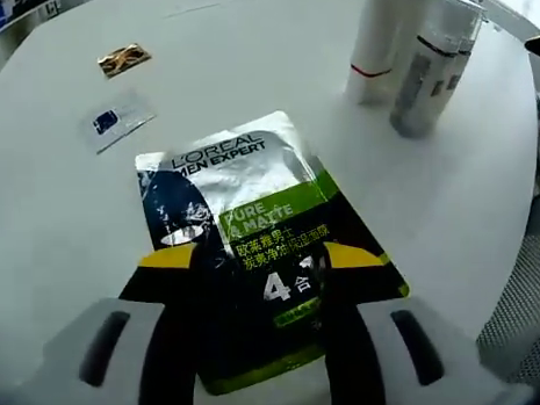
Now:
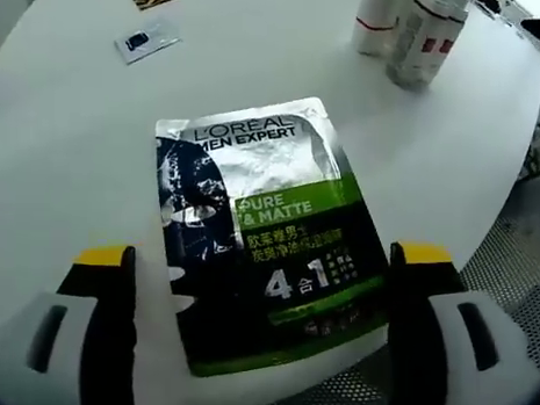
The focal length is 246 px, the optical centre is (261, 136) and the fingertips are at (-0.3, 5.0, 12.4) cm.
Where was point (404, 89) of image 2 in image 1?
[412, 138]
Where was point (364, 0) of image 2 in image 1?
[358, 43]
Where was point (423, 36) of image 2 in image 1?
[432, 80]
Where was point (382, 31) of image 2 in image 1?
[381, 76]
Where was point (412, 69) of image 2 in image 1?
[419, 115]
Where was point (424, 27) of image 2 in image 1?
[433, 69]
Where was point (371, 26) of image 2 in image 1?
[368, 72]
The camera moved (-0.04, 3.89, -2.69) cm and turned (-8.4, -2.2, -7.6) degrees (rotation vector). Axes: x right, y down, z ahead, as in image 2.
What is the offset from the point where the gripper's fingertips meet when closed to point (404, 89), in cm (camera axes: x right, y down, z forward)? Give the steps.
Match in image 1: (412, 138)
Lens distortion: too large to triangulate
Depth by eye ~ 20.6 cm
Right of the camera ~ 13.9 cm
Down from the camera ~ -4.5 cm
From the fingertips = (right, down, depth) - fingertips = (13.9, -4.5, 20.6) - (-0.3, 5.0, 12.4) = (14.2, -9.5, 8.2) cm
Between the fingers? no
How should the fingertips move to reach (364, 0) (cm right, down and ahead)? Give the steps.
Match in image 1: (358, 43)
Lens distortion: too large to triangulate
Depth by eye ~ 19.3 cm
Right of the camera ~ 9.8 cm
Down from the camera ~ -12.9 cm
From the fingertips = (right, down, depth) - fingertips = (9.8, -12.9, 19.3) - (-0.3, 5.0, 12.4) = (10.1, -17.9, 6.9) cm
Between the fingers? no
